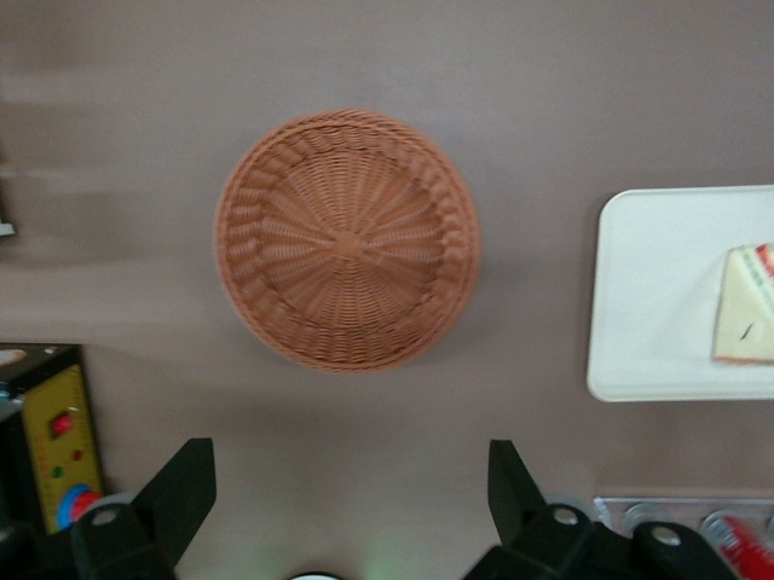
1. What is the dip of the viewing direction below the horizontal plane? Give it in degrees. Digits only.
76
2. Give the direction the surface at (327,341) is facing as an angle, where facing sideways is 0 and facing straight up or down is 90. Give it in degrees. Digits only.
40
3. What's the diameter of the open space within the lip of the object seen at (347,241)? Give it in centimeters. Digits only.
27.4
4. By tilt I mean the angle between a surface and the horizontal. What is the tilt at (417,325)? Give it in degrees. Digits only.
51
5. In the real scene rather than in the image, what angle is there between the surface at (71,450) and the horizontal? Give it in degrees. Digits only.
89
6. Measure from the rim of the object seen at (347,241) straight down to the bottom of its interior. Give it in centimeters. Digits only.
4.6
